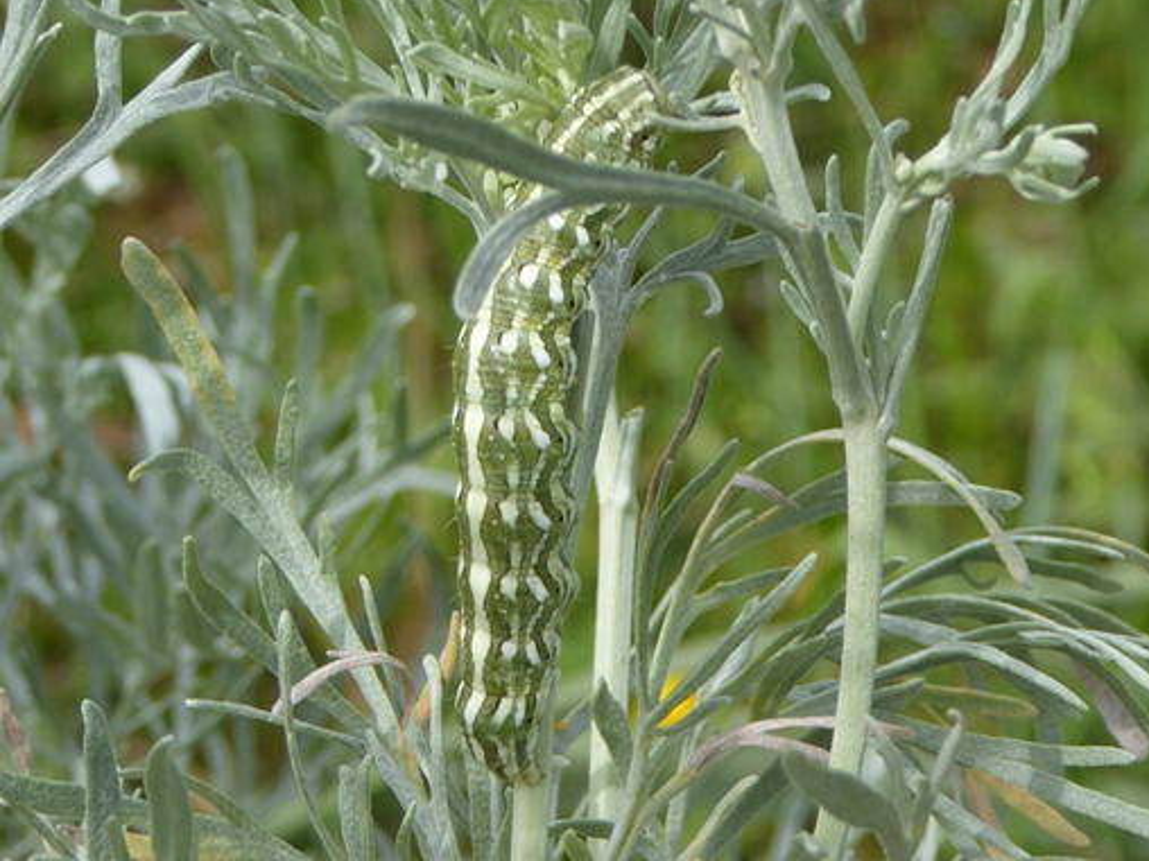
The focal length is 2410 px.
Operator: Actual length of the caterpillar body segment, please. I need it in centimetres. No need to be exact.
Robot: 4
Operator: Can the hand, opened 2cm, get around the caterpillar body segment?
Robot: Yes
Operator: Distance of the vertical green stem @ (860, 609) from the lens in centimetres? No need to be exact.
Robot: 13
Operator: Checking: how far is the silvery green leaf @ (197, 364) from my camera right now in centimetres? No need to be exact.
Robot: 14
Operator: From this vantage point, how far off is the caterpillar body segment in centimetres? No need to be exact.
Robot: 14
